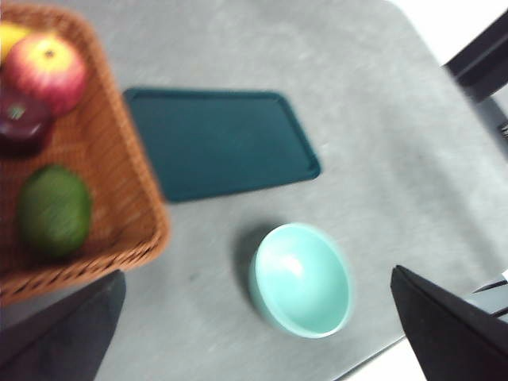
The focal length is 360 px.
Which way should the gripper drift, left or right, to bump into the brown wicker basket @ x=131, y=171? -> left
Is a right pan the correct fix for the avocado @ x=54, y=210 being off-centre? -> no
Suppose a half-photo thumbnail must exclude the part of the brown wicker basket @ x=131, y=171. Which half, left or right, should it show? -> right
